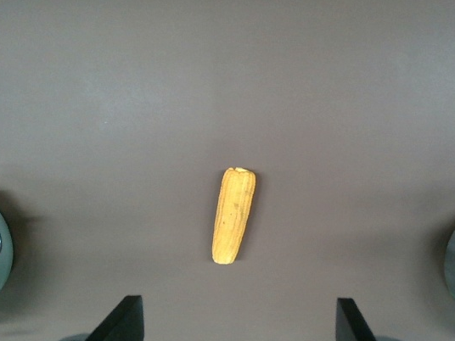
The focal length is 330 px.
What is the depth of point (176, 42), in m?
0.50
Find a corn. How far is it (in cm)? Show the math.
Pixel: (237, 192)
Opposite edges: (223, 264), (241, 168)
Size in the image = √((241 − 223)² + (264 − 168)²) = 98 px
Physical size ≈ 15.6 cm
Distance = focal length × physical size ÷ size in the image = 330 × 15.6 ÷ 98 = 52.5 cm
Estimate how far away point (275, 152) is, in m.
0.53
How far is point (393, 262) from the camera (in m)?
0.55
